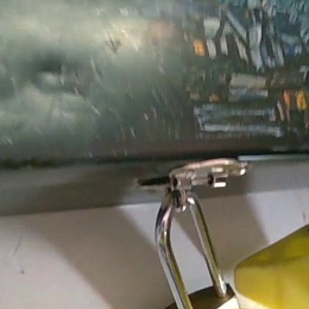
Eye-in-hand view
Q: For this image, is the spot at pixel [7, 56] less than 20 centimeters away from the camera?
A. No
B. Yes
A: B. Yes
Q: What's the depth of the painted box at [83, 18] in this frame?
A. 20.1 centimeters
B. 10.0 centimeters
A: B. 10.0 centimeters
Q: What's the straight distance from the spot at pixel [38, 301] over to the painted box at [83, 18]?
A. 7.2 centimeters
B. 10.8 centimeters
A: B. 10.8 centimeters
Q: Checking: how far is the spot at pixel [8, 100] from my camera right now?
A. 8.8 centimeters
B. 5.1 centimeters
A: A. 8.8 centimeters
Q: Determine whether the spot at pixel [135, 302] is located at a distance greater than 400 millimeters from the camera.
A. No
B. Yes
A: A. No
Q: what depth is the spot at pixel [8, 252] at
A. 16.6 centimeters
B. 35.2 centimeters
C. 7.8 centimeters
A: A. 16.6 centimeters
